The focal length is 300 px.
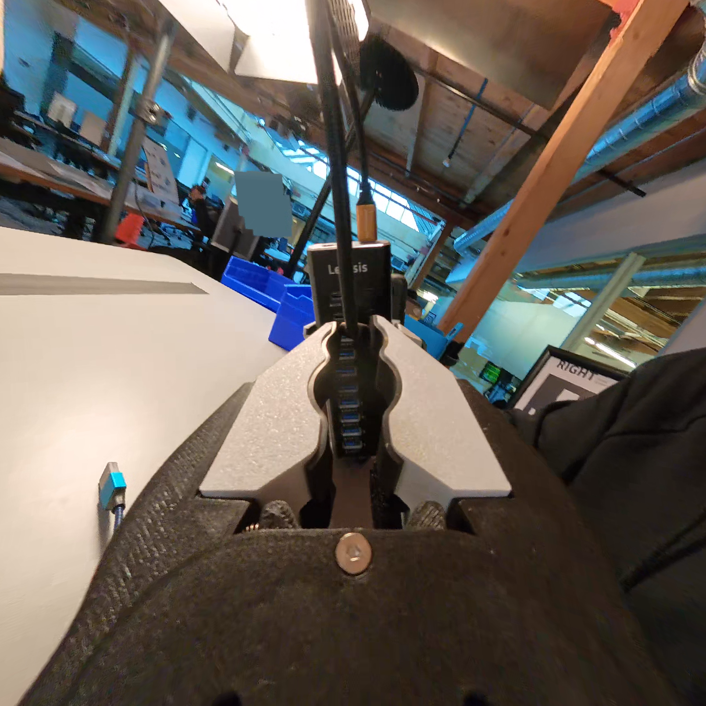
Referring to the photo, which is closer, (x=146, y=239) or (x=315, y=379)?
(x=315, y=379)

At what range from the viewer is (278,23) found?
502mm

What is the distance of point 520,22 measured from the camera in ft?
5.373

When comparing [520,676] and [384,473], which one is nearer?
[520,676]

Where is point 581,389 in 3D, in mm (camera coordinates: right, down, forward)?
(503, 80, 652)

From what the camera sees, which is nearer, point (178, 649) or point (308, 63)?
point (178, 649)

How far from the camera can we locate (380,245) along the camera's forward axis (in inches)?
6.72

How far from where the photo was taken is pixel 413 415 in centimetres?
8.2

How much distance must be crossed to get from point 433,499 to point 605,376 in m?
0.758

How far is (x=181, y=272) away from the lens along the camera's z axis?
634 mm

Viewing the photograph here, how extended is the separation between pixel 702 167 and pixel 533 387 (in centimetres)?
324.9

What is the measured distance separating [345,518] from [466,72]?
14.105ft

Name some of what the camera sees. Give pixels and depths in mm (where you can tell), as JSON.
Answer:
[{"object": "white table", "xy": [114, 363], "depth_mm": 271}, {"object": "black braided cable", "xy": [336, 191]}, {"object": "loose blue-tipped cable plug", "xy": [113, 485]}, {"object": "hub", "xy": [371, 283], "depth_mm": 178}, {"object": "framed sign", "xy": [573, 382], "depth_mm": 674}]

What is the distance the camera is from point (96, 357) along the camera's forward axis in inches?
10.45

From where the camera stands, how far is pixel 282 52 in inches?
20.84

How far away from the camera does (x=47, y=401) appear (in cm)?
20.2

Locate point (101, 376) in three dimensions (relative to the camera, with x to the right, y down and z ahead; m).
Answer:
(-0.210, 0.020, 0.248)

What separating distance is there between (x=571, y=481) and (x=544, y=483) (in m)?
0.343
